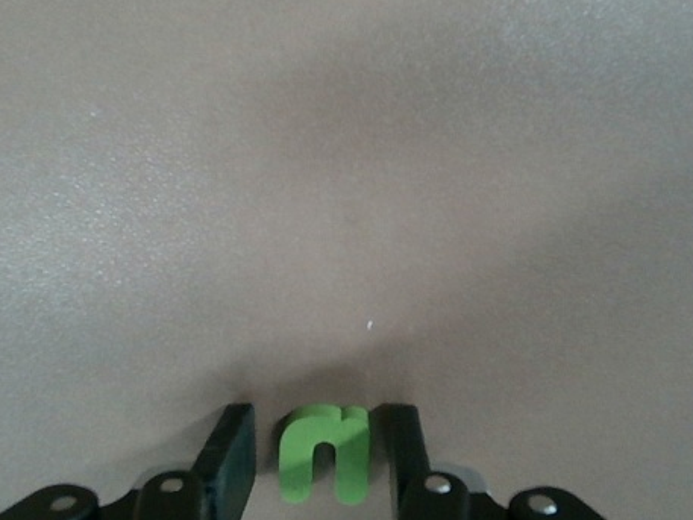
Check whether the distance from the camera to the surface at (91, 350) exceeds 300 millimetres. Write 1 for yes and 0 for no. 0
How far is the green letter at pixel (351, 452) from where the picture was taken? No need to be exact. 153 millimetres
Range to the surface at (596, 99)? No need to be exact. 146 millimetres
